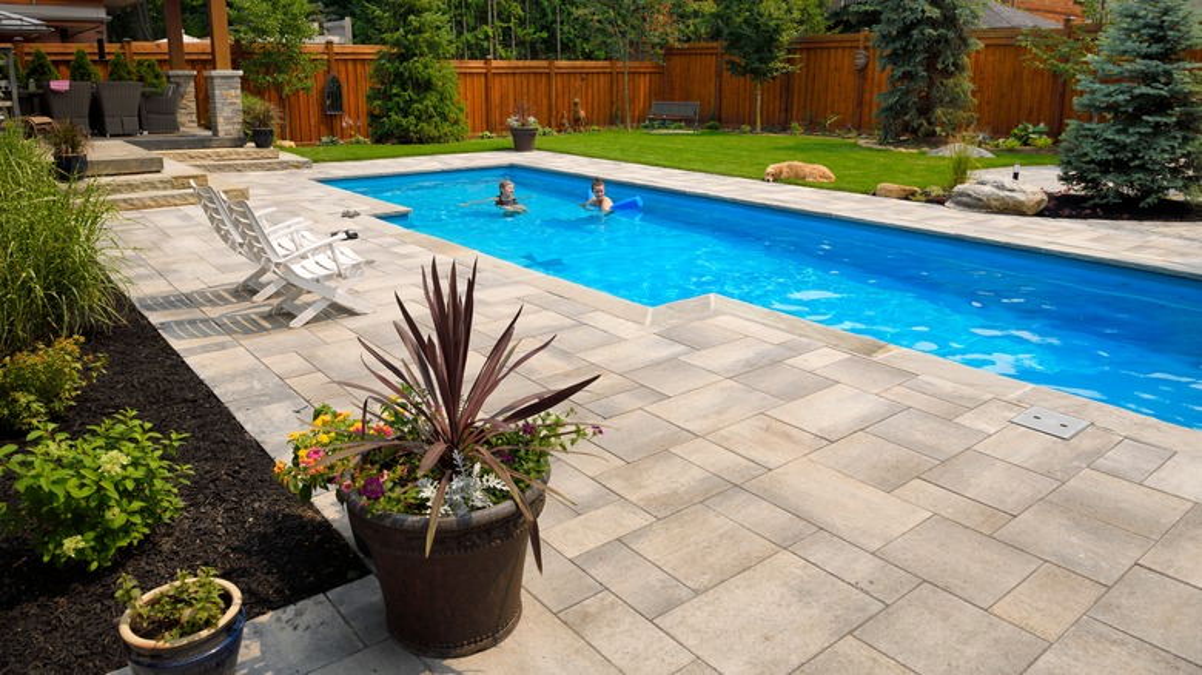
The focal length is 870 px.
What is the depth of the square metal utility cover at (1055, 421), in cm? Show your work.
Endpoints: (1010, 420), (1091, 423)
True size ≈ 39.1 cm
Size in pixels = √((1091 - 1010)² + (423 - 420)²) = 81 px
Depth = focal length · true size / size in pixels = 870 · 39.1 / 81 = 420.0 cm
